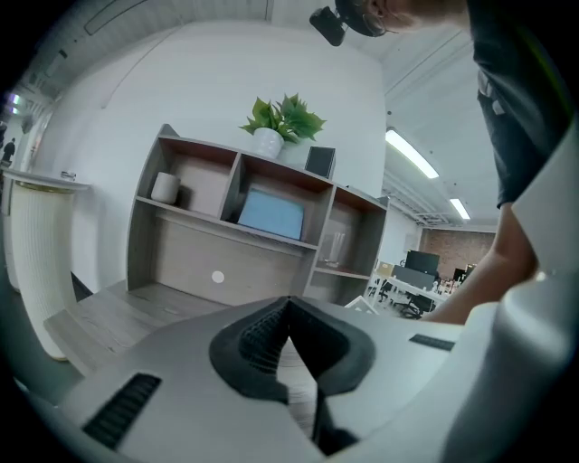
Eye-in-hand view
[request] The spot at pixel column 410, row 221: more than 7000 mm from the lens or not?
[reply] No
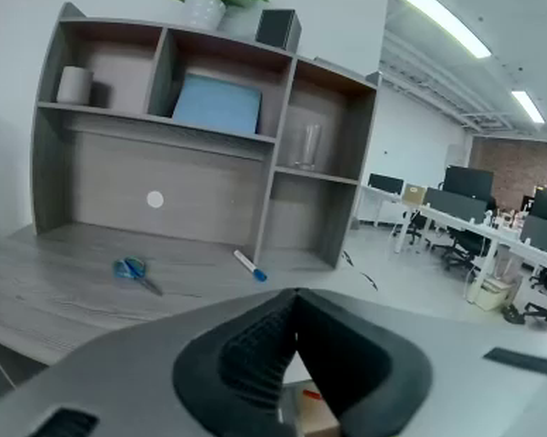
[request] The spot at pixel column 217, row 219: more than 300 mm from the lens or not?
[reply] Yes
